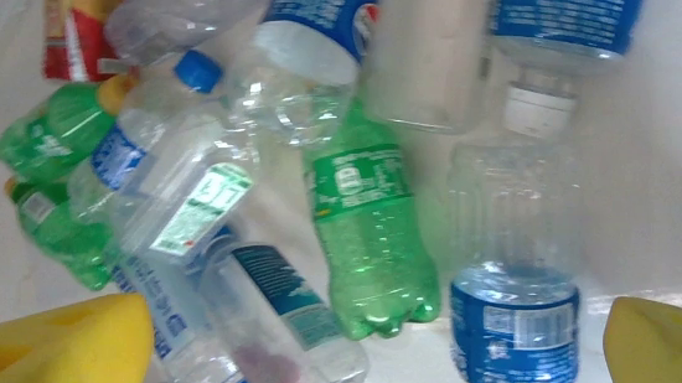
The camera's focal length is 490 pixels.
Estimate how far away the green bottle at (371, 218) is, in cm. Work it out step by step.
Actual span ≈ 5.5 cm
Endpoints: (318, 235), (414, 206)
Span in pixels = √((414 − 318)² + (235 − 206)²) = 100 px
Depth = focal length × actual span ÷ span in pixels = 490 × 5.5 ÷ 100 = 26.9 cm
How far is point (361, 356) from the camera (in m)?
0.292
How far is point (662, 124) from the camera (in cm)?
23.9
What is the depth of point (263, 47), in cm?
23.4
